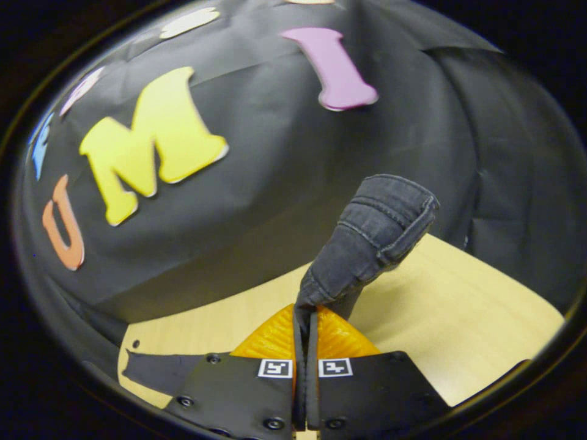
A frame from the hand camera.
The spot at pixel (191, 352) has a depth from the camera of 33.9 cm.
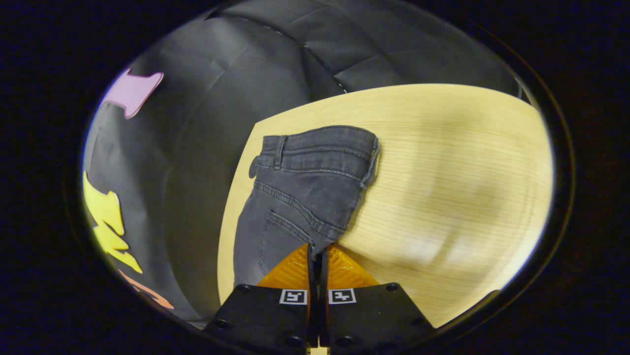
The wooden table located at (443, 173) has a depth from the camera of 9.4 cm.
